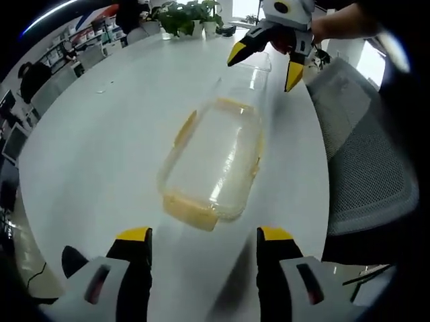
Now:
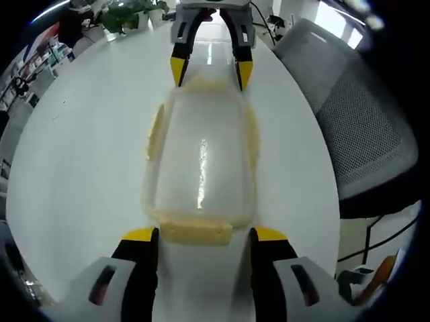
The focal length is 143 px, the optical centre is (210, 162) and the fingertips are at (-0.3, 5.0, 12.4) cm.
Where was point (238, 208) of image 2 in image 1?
[230, 203]
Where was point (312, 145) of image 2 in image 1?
[313, 175]
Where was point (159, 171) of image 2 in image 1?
[179, 157]
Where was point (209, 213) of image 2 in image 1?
[205, 199]
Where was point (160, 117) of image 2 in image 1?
[192, 119]
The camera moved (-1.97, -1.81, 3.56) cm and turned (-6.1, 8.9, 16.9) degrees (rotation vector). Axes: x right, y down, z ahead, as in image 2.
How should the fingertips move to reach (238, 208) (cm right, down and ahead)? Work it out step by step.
Match in image 1: (230, 203)
Lens distortion: small
Corrected for the turn = (230, 203) rotated by (6.1, -8.9, -16.9) degrees = (216, 183)
Disparity in y = 183 - 208 = -25 px
Pixels from centre = 183 - 162 = 21 px
Depth = (focal length * move down - pixels from centre * move ahead) / disparity = (143 * (-1.81) - 21 * 3.56) / (-25) = (-258.83 - 74.76) / (-25) = -333.59 / (-25) = 13.3 cm
Right of the camera ≈ 2.8 cm
Down from the camera ≈ 4.6 cm
Offset = (right, down, depth) - fingertips = (2.8, 4.6, 13.3) - (-0.3, 5.0, 12.4) = (3.1, -0.4, 0.9) cm
Is that point where the fingertips would close? maybe
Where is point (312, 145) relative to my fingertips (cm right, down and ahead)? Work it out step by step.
Match in image 1: (313, 175)
Lens distortion: large, but it mostly cancels out here
Corrected for the turn = (313, 175) rotated by (6.1, -8.9, -16.9) degrees = (280, 135)
Disparity in x = 280 - 312 = -32 px
Pixels from centre = 280 - 210 = 70 px
Depth = (focal length * move right - pixels from centre * move ahead) / disparity = (143 * (-1.97) - 70 * 3.56) / (-32) = (-281.71 - 249.2) / (-32) = -530.91 / (-32) = 16.6 cm
Right of the camera ≈ 14.5 cm
Down from the camera ≈ -2.5 cm
Offset = (right, down, depth) - fingertips = (14.5, -2.5, 16.6) - (-0.3, 5.0, 12.4) = (14.8, -7.5, 4.2) cm
Is that point where the fingertips would close? no
